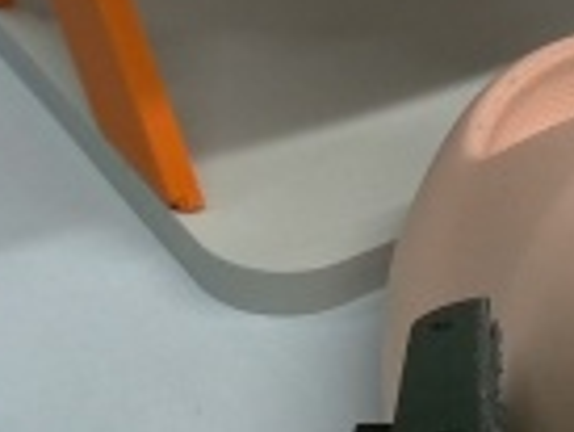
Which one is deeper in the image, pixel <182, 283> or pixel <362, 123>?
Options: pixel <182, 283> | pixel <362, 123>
pixel <362, 123>
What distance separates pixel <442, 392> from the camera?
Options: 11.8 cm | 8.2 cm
8.2 cm
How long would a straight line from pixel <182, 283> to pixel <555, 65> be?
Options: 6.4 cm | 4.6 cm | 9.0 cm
9.0 cm
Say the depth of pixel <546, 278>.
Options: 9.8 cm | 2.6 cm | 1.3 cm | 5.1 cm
9.8 cm
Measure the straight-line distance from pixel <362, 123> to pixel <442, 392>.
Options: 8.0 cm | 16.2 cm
16.2 cm
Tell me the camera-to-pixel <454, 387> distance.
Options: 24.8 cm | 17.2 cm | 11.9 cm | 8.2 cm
8.2 cm
